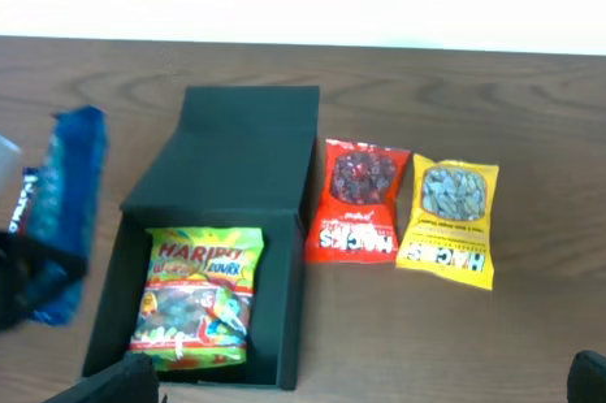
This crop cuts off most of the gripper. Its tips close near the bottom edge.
1. How far must you still advance to be level with the red packet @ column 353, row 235?
[A] 15.3 inches [B] 4.0 inches [C] 7.8 inches
A
2. how much left or right till im lined up with the red packet
Left: 0.3 inches
